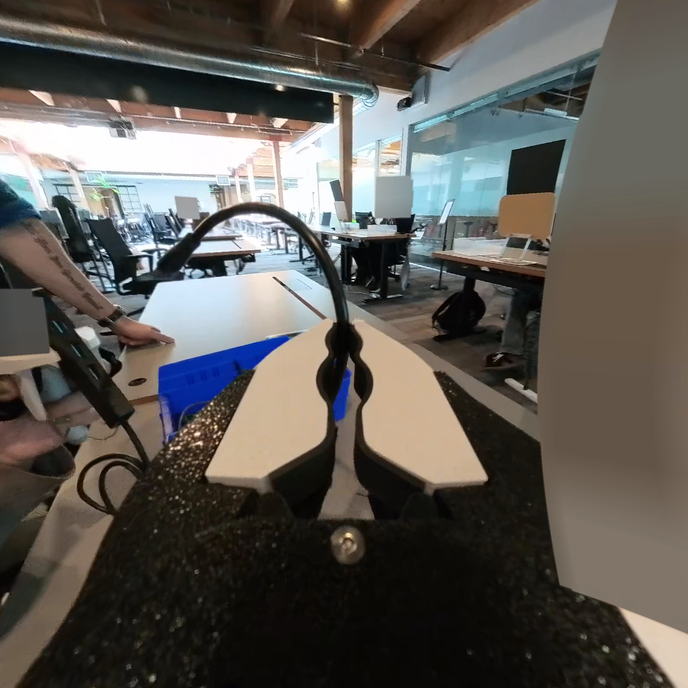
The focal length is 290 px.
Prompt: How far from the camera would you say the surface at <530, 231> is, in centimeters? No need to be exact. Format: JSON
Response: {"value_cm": 165}

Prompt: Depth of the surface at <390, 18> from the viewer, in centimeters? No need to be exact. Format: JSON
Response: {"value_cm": 338}

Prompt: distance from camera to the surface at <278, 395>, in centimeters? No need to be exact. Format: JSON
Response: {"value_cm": 9}

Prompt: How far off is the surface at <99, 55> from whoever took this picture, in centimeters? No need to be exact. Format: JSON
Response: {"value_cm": 352}

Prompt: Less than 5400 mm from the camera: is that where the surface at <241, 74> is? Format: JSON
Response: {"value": true}

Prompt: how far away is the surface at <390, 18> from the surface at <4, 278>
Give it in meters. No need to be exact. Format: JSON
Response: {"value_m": 4.95}

